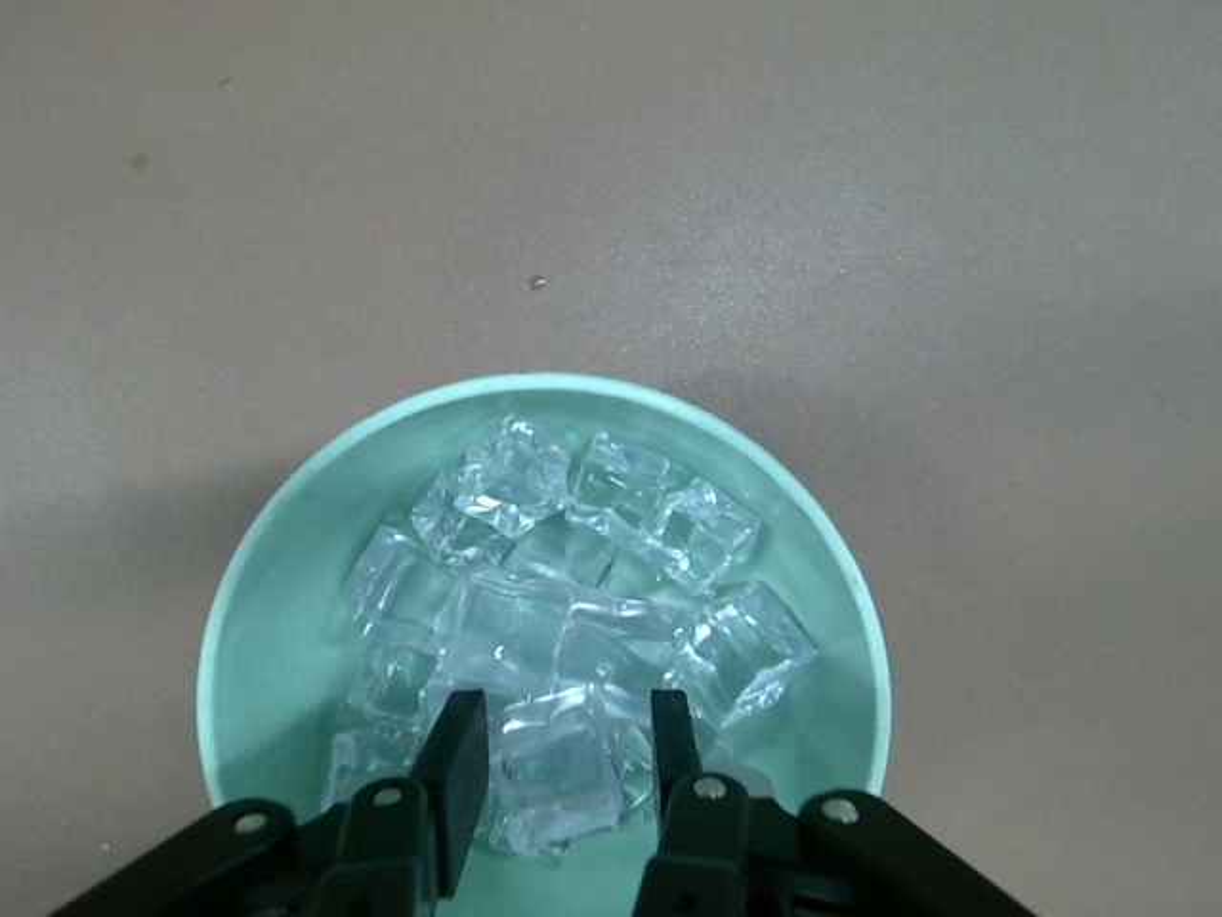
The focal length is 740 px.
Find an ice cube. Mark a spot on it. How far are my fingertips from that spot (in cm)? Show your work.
Where the fingertips would meet: pixel (566, 730), depth: about 16.4 cm
Ice cube: pixel (701, 530), depth: about 17.0 cm
Ahead = object depth - fingertip depth = 17.0 - 16.4 = 0.6 cm
Right of the fingertips: about 3.1 cm
Down from the fingertips: about -4.4 cm
Straight-line distance = sqrt(ahead^2 + right^2 + down^2) = sqrt(0.6^2 + 3.1^2 + (-4.4)^2) = 5.4 cm
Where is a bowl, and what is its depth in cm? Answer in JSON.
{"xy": [277, 660], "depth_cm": 15.8}
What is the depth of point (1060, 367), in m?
0.188
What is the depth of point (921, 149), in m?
0.183
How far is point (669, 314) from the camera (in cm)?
18.7
